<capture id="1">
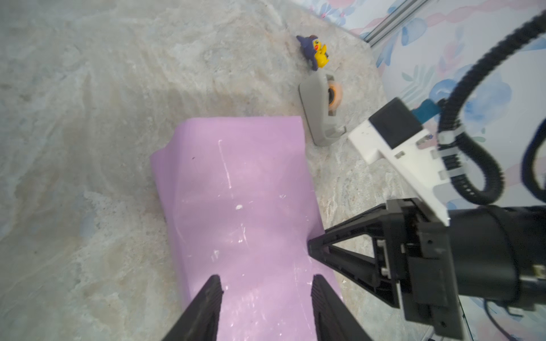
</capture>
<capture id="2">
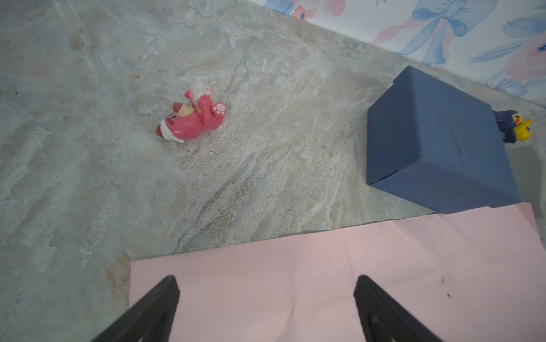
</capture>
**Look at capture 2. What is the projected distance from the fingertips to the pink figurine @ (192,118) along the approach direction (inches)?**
about 4.9 inches

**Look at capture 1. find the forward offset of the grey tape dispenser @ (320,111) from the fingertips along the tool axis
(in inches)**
about 11.1 inches

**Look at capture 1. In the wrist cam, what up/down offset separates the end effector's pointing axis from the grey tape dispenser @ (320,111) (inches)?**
up by 1.2 inches

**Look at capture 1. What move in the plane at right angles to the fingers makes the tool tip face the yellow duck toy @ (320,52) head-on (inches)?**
right by 4.2 inches and up by 4.7 inches

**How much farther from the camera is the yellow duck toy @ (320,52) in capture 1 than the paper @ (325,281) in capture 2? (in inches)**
7.2 inches

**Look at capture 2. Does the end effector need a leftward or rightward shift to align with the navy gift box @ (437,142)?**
right

